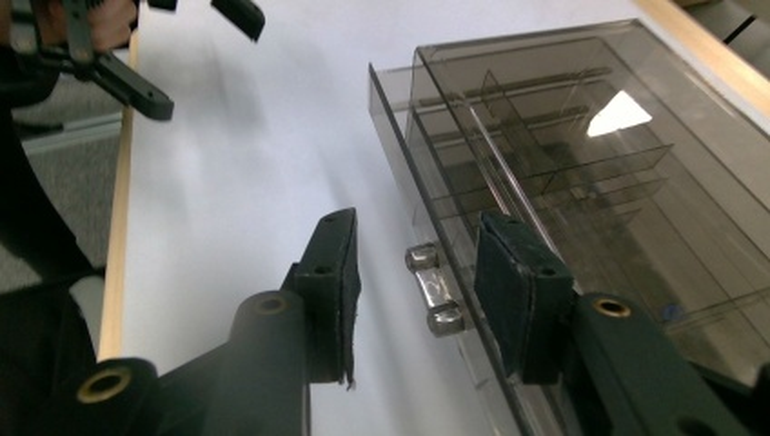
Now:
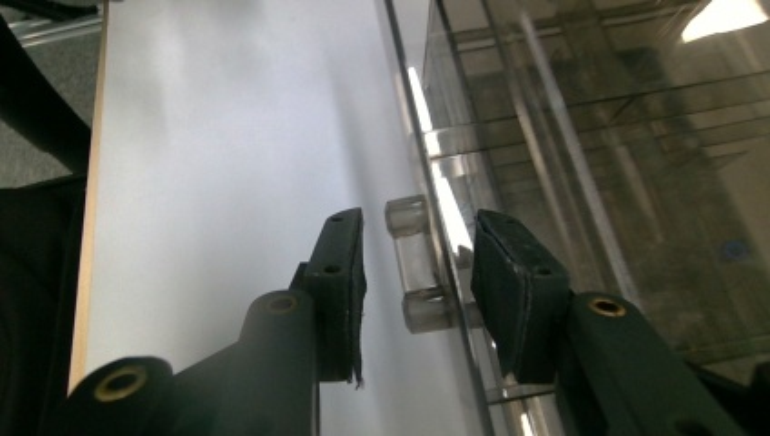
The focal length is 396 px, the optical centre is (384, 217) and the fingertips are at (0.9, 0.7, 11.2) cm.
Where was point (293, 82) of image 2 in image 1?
[295, 178]
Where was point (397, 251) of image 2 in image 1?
[418, 280]
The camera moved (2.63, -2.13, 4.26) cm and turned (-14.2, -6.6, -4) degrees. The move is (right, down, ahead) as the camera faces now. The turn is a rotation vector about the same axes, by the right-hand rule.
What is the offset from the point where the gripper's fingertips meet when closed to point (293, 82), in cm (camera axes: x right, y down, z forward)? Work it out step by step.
In image 1: (295, 178)
Lens distortion: small
Without the rotation = (295, 178) rotated by (14.2, 6.6, 4) degrees = (345, 71)
Shift in x = 345 - 293 = 52 px
Pixels from centre = 345 - 384 = -39 px
Depth = (focal length * move right - pixels from centre * move ahead) / shift = (396 * 2.63 - (-39) * 4.26) / 52 = (1041.48 - (-166.14)) / 52 = 1207.62 / 52 = 23.2 cm
Right of the camera = (x - centre x) * depth / focal length = (293 - 384) * 23.2 / 396 = -5.3 cm
Down from the camera = (y - centre y) * depth / focal length = (82 - 217) * 23.2 / 396 = -7.9 cm
Offset = (right, down, depth) - fingertips = (-5.3, -7.9, 23.2) - (0.9, 0.7, 11.2) = (-6.2, -8.6, 12.0) cm
Between the fingers? no
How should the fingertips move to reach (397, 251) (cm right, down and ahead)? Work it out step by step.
In image 1: (418, 280)
Lens distortion: small
Without the rotation = (418, 280) rotated by (14.2, 6.6, 4) degrees = (463, 185)
Shift in x = 463 - 397 = 66 px
Pixels from centre = 463 - 384 = 79 px
Depth = (focal length * move right - pixels from centre * move ahead) / shift = (396 * 2.63 - 79 * 4.26) / 66 = (1041.48 - 336.54) / 66 = 704.94 / 66 = 10.7 cm
Right of the camera = (x - centre x) * depth / focal length = (397 - 384) * 10.7 / 396 = 0.4 cm
Down from the camera = (y - centre y) * depth / focal length = (251 - 217) * 10.7 / 396 = 0.9 cm
Offset = (right, down, depth) - fingertips = (0.4, 0.9, 10.7) - (0.9, 0.7, 11.2) = (-0.5, 0.2, -0.5) cm
Between the fingers? yes
